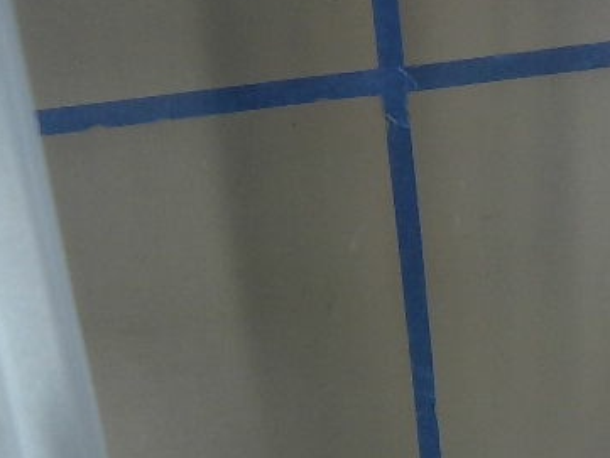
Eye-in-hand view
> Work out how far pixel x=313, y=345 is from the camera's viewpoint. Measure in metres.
About 0.342 m.
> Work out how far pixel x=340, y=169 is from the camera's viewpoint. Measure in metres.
About 0.316 m.
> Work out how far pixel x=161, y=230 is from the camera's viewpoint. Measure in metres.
About 0.325 m.
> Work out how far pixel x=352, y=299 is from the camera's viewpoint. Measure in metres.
About 0.335 m.
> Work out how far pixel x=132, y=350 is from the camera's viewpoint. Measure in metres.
About 0.343 m.
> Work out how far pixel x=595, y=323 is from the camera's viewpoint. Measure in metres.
About 0.338 m.
